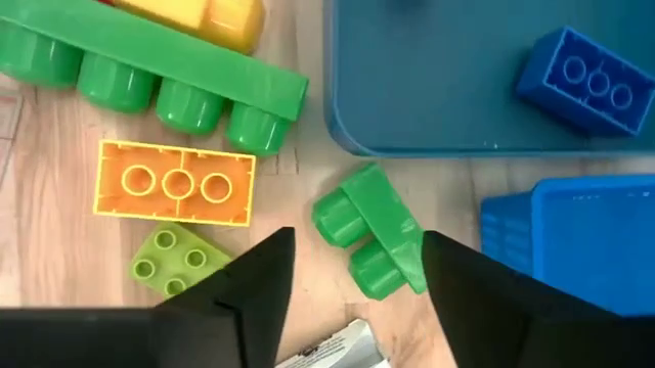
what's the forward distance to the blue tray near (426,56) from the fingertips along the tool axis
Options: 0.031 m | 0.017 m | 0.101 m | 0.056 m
0.101 m
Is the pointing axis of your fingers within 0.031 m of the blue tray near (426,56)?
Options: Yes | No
No
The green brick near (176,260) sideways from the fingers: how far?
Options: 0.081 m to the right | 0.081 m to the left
0.081 m to the left
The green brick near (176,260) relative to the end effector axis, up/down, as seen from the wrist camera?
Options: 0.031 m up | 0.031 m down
0.031 m down
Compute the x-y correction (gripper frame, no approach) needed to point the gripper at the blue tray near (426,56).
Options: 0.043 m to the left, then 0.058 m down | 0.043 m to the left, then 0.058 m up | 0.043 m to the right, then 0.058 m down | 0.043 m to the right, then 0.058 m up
0.043 m to the right, then 0.058 m up
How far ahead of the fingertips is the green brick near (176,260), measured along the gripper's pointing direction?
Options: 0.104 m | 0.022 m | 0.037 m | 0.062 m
0.037 m
